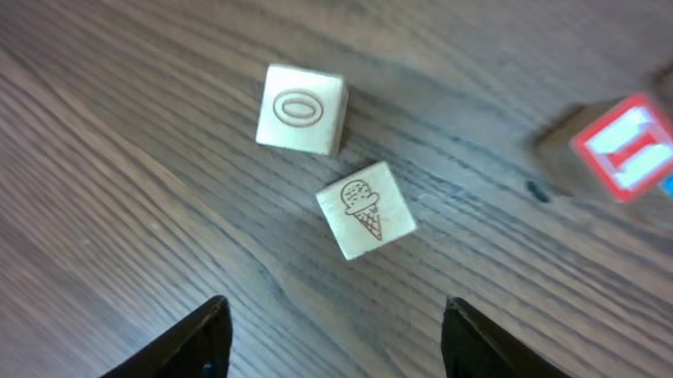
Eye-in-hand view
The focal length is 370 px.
(1) Depth of point (653,84) from the viewer in mm?
Solution: About 157mm.
(2) Is point (284,309) further away from the camera than point (371,198)? (yes/no)
Solution: Yes.
(3) What's the as-the-crow-flies distance from point (387,358) to point (371,198) in mm?
Solution: About 84mm.
